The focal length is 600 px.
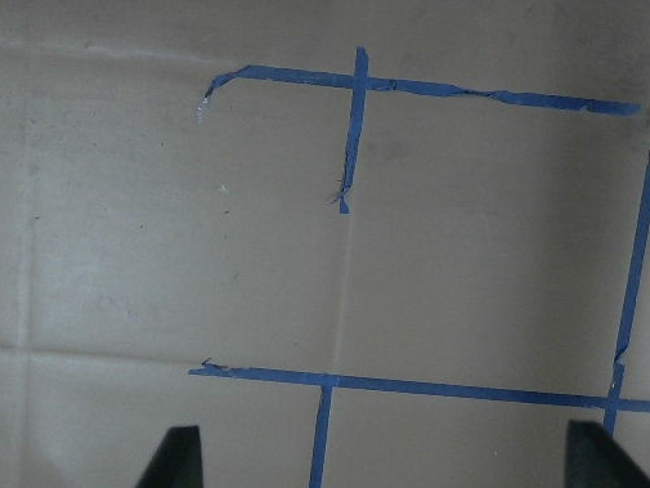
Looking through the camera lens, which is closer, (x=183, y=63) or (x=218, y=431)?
(x=183, y=63)

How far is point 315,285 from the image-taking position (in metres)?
0.484

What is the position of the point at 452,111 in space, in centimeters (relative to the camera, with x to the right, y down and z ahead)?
(9.9, -10.3, 46.1)

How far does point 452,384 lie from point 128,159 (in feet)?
1.044

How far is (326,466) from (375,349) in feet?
0.359

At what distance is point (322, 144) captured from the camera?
46.5cm

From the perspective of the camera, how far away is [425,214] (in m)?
0.475

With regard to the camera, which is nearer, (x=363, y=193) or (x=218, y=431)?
(x=363, y=193)

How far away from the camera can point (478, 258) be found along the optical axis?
0.481m

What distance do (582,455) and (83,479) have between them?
1.578ft

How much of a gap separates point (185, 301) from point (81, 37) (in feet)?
0.715

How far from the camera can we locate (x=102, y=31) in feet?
1.475

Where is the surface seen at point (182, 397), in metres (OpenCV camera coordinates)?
(-0.117, 0.126, 0.499)

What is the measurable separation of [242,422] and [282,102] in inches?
10.38

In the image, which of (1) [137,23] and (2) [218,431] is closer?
(1) [137,23]

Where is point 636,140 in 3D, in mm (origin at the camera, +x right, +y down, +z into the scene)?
(246, -81, 466)

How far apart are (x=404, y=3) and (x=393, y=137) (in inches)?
3.98

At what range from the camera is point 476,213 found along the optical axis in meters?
0.475

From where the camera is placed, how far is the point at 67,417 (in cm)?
50.2

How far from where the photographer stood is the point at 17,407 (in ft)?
1.639

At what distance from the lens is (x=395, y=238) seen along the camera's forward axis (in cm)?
47.8
